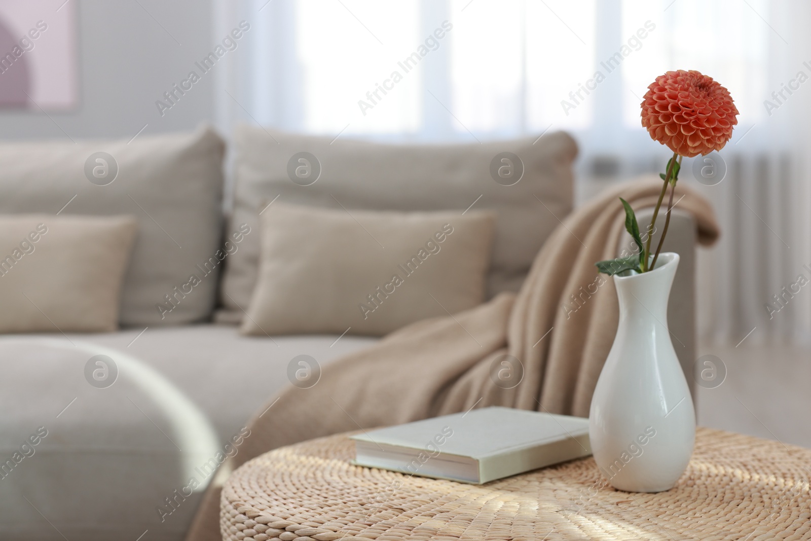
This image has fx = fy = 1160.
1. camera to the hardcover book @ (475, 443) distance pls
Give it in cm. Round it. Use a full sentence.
From the viewpoint of this photo, the hardcover book @ (475, 443) is 113 cm away.
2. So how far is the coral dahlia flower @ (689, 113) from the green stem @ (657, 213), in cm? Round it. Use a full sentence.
In the real scene, the coral dahlia flower @ (689, 113) and the green stem @ (657, 213) are separated by 9 cm, point to point.
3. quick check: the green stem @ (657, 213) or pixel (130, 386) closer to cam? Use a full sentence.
Looking at the green stem @ (657, 213) and pixel (130, 386), the camera sits closer to the green stem @ (657, 213).
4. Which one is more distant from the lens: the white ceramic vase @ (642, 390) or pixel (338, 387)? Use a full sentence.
Comparing pixel (338, 387) and the white ceramic vase @ (642, 390), the more distant object is pixel (338, 387).
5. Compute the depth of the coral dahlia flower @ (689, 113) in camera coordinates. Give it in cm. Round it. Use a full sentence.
The z-distance from the camera to the coral dahlia flower @ (689, 113) is 101 cm.
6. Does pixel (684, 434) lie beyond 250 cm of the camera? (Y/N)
N
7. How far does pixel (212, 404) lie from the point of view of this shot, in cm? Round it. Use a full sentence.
In camera coordinates, pixel (212, 404) has a depth of 160 cm.
